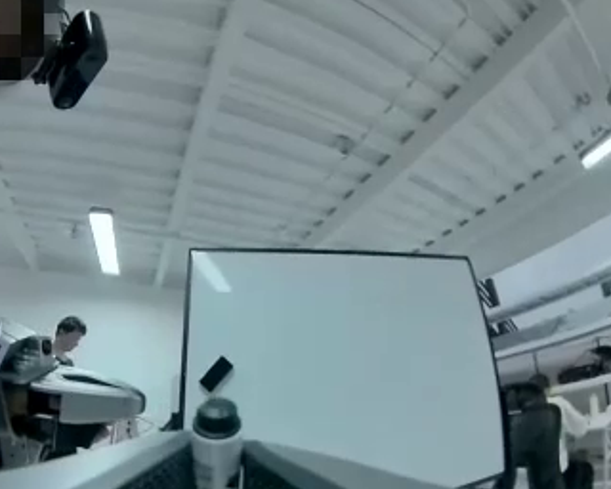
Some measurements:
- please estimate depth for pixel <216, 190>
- 2.52 m
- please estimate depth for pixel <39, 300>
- 2.70 m
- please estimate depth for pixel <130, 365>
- 3.03 m
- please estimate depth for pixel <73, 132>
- 1.67 m
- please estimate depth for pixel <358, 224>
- 3.27 m
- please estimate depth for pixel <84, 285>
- 3.17 m
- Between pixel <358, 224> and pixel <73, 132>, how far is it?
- 2.84 m
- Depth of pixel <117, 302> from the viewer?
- 3.33 m
